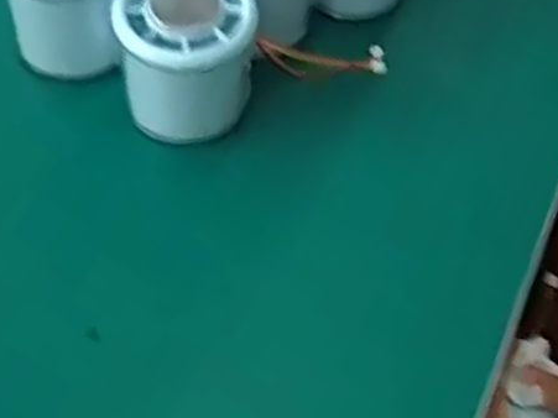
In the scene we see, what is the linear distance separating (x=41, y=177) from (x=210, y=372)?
11.8 centimetres

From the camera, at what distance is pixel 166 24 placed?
1.161ft

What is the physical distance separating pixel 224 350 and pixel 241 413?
30 mm

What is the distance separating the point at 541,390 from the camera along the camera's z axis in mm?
482

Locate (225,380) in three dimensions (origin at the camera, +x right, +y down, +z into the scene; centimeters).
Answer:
(-2.5, 7.9, 41.8)

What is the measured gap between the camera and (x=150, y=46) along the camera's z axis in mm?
351

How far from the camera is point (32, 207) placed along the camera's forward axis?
403 mm

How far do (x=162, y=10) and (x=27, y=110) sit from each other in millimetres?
89

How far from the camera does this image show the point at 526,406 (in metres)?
0.490

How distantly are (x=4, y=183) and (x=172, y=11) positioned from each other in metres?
0.113

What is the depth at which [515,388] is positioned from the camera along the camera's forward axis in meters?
0.493

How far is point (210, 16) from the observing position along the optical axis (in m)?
0.359

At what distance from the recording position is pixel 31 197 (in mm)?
403

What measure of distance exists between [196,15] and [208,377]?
0.165 meters

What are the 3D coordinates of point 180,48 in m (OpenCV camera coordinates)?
(-0.039, -0.063, 0.352)

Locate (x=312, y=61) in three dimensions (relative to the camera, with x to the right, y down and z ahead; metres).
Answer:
(0.014, -0.065, 0.397)

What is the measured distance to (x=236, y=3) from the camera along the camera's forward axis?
367 millimetres
